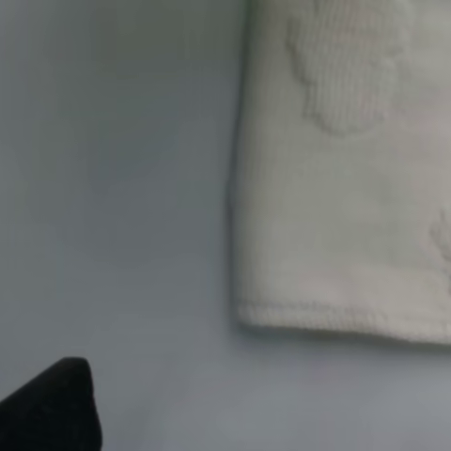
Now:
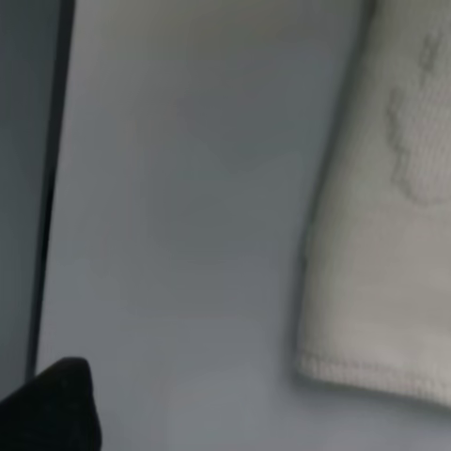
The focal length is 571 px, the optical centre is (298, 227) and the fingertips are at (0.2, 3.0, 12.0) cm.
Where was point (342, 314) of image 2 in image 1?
[272, 257]
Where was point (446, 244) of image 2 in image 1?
[368, 174]
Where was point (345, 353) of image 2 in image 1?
[280, 296]
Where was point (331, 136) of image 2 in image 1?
[239, 79]
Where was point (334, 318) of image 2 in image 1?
[264, 262]
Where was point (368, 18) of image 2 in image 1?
out of view
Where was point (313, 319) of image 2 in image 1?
[244, 266]
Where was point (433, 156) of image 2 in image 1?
[341, 84]
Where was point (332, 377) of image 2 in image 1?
[270, 320]
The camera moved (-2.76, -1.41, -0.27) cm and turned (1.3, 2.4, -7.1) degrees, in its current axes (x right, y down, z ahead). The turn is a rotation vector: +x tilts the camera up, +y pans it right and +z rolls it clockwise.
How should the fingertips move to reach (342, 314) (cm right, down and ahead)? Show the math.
In image 1: (272, 257)
Lens distortion: small
Corrected for the turn = (272, 257) rotated by (-1.3, -2.4, 7.1) degrees = (244, 265)
Parallax in x = 244 - 342 = -98 px
Pixels from centre = 244 - 298 = -54 px
Depth = (focal length * move right - pixels from centre * move ahead) / parallax = (571 * (-2.76) - (-54) * (-0.27)) / (-98) = (-1575.96 - 14.58) / (-98) = -1590.54 / (-98) = 16.2 cm
Right of the camera = (x - centre x) * depth / focal length = (342 - 298) * 16.2 / 571 = 1.2 cm
Down from the camera = (y - centre y) * depth / focal length = (314 - 227) * 16.2 / 571 = 2.5 cm
From the fingertips = (right, down, depth) - fingertips = (1.2, 2.5, 16.2) - (0.2, 3.0, 12.0) = (1.0, -0.5, 4.2) cm
Would the fingertips close on that exact spot? no
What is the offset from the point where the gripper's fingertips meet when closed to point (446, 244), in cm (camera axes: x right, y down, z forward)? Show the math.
In image 1: (368, 174)
Lens distortion: small
Corrected for the turn = (368, 174) rotated by (-1.3, -2.4, 7.1) degrees = (349, 195)
Parallax in x = 349 - 446 = -97 px
Pixels from centre = 349 - 298 = 51 px
Depth = (focal length * move right - pixels from centre * move ahead) / parallax = (571 * (-2.76) - 51 * (-0.27)) / (-97) = (-1575.96 - (-13.77)) / (-97) = -1562.19 / (-97) = 16.1 cm
Right of the camera = (x - centre x) * depth / focal length = (446 - 298) * 16.1 / 571 = 4.2 cm
Down from the camera = (y - centre y) * depth / focal length = (244 - 227) * 16.1 / 571 = 0.5 cm
From the fingertips = (right, down, depth) - fingertips = (4.2, 0.5, 16.1) - (0.2, 3.0, 12.0) = (4.0, -2.5, 4.1) cm
Would the fingertips close on that exact spot? no
